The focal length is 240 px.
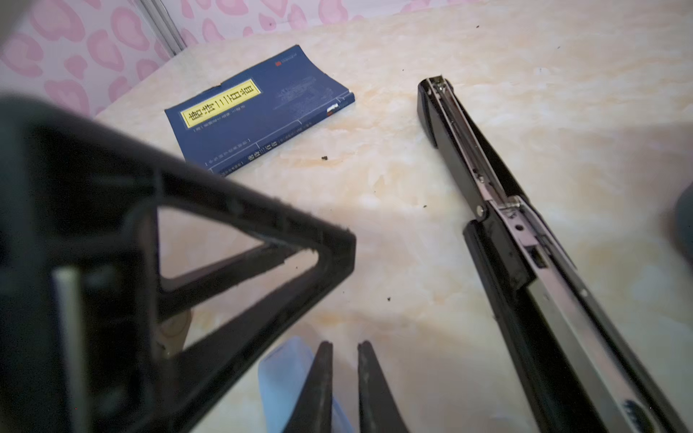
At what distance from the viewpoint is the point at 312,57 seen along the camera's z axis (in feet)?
1.22

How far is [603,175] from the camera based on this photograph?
0.16m

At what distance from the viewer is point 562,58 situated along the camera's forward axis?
24.3 cm

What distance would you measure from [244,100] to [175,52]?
0.49 meters

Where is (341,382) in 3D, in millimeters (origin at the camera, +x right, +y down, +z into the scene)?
(-1, 78, 122)

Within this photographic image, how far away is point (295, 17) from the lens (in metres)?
0.49

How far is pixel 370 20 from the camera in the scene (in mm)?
415

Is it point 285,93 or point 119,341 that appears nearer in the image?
point 119,341

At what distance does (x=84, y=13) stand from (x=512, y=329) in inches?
30.55

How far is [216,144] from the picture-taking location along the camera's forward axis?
25.4 cm

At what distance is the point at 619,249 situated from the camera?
13.2 centimetres

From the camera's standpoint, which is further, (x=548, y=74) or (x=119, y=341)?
(x=548, y=74)

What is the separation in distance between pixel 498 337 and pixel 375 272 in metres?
0.07

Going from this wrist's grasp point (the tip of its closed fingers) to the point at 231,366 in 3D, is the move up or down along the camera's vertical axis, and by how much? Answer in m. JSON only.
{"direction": "up", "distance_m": 0.017}

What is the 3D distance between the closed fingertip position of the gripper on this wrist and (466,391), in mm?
63

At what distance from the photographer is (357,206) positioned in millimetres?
186

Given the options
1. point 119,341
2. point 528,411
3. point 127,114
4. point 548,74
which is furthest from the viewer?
point 127,114

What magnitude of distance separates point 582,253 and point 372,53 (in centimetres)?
32.0

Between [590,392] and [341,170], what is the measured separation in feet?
0.60

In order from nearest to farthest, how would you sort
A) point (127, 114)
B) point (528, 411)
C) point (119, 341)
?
point (119, 341) → point (528, 411) → point (127, 114)

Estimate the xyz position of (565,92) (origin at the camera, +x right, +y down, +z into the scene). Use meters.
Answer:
(0.194, -0.102, 0.213)

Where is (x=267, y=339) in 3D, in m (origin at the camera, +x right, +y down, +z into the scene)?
(-0.021, 0.031, 0.065)

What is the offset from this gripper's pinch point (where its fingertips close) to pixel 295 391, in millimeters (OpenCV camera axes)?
(-20, 20, 11)

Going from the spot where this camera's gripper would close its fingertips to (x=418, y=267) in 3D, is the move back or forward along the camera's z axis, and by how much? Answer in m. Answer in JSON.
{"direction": "forward", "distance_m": 0.055}

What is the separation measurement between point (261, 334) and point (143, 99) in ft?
1.71

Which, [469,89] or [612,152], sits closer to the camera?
[612,152]

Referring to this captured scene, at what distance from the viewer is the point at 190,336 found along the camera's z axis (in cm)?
15.3
